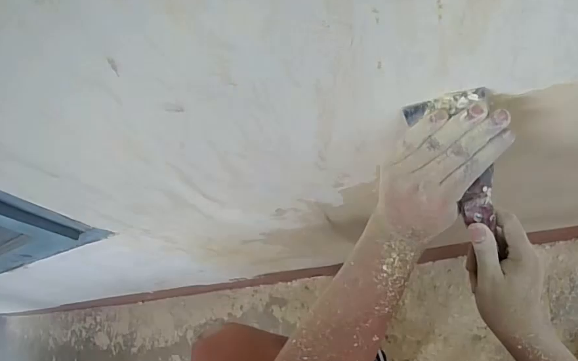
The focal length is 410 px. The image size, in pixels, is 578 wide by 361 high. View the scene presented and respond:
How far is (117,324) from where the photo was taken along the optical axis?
46.33 inches

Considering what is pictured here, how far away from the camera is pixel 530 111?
0.941ft

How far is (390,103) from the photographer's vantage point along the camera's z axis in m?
0.29

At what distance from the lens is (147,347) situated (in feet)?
3.53

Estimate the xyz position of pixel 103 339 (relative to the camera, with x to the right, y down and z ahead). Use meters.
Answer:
(-0.657, 0.478, 1.182)

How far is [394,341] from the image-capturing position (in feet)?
2.54

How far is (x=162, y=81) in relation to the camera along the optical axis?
25.4cm

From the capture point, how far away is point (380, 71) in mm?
254

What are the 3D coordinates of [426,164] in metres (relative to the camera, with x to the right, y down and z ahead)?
(0.099, -0.013, 0.283)

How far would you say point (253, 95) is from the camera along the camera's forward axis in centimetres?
28.0

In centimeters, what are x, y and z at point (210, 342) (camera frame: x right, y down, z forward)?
(-9.8, 17.7, 42.9)

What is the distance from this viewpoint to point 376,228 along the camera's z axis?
13.38 inches
